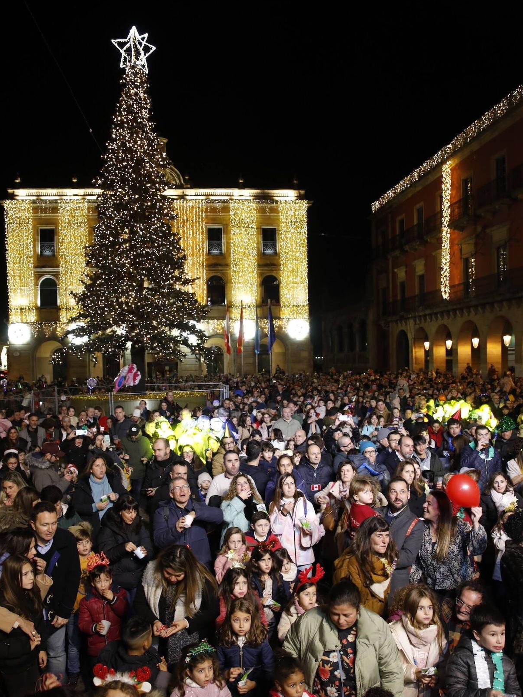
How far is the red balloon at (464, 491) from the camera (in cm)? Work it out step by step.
Opposite edges: (458, 473), (458, 508)
Real size ≈ 30.9 cm
Size in pixels = 508 − 473 = 35 px
Focal length ≈ 590 px
Depth = focal length × real size / size in pixels = 590 × 30.9 / 35 = 520.9 cm
